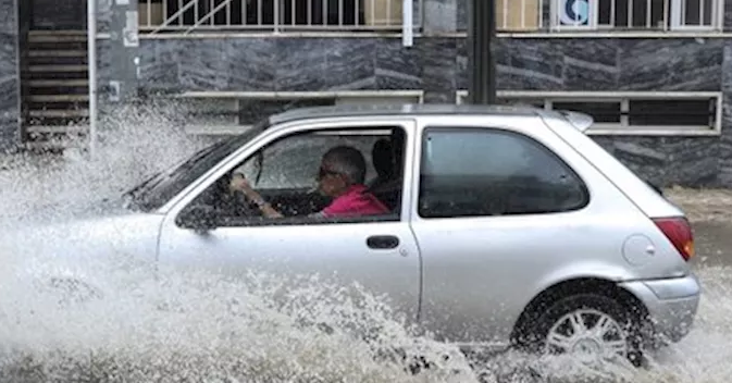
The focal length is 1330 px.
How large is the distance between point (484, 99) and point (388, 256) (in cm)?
453

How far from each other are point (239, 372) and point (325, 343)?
0.48 metres

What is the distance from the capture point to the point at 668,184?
1490cm

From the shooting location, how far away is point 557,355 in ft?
22.1

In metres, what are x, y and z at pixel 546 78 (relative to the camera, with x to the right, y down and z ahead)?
(2.00, -1.25, 14.74)

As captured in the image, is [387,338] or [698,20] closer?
[387,338]

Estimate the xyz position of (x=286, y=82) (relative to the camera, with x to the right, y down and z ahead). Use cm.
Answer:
(-88, -121, 1479)

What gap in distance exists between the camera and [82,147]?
1420cm

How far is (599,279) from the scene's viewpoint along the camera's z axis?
6721mm

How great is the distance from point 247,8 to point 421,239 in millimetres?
10519

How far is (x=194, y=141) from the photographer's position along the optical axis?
13692 mm

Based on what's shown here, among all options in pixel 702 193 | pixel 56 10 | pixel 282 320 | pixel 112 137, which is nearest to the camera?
pixel 282 320

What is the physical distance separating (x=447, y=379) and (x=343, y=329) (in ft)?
1.89

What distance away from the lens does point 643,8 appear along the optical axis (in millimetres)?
16359

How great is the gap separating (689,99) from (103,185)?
23.8ft

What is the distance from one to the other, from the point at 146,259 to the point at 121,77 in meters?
3.66

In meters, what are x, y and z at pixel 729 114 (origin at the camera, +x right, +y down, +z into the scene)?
(4.03, -0.85, 14.73)

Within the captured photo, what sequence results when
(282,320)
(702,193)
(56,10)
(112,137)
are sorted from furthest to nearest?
(56,10) > (702,193) > (112,137) > (282,320)

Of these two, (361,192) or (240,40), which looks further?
(240,40)

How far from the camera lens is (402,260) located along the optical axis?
6.60 metres

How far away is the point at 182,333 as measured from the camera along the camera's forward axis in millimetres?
6598

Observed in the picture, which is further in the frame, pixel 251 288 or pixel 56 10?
pixel 56 10

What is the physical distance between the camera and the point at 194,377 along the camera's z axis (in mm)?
6753
